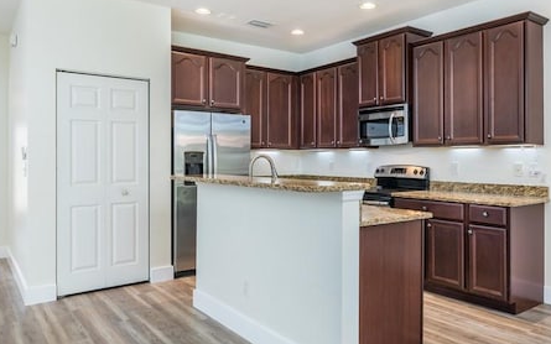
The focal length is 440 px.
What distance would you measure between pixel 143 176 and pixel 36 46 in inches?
59.5

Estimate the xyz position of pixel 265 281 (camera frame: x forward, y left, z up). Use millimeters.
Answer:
(3050, 60, -738)

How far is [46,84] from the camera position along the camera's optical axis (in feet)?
13.9

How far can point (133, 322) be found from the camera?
11.9 ft

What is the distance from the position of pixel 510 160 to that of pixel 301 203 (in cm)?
246

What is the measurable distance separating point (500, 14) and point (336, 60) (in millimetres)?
2544

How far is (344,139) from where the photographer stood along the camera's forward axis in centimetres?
567

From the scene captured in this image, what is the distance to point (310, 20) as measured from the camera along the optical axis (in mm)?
5034

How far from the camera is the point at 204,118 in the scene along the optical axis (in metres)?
5.15

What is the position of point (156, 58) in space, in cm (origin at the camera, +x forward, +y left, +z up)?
(478, 124, 119)

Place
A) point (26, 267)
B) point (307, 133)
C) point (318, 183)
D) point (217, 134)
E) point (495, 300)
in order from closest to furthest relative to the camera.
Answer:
1. point (318, 183)
2. point (495, 300)
3. point (26, 267)
4. point (217, 134)
5. point (307, 133)

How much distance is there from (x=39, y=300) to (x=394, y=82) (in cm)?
400

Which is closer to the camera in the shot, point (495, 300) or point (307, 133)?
point (495, 300)

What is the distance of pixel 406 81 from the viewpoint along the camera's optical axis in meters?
4.59

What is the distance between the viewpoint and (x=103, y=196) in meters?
4.54

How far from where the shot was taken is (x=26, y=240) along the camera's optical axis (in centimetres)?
431

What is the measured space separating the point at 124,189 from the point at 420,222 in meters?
3.08

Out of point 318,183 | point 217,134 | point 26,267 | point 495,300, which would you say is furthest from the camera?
point 217,134

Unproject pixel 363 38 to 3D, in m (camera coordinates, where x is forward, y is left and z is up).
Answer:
(5.45, -1.11, 1.67)

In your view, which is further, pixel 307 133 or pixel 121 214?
pixel 307 133

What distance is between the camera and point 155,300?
13.8ft

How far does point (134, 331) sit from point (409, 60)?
11.8ft

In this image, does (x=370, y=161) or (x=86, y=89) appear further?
(x=370, y=161)
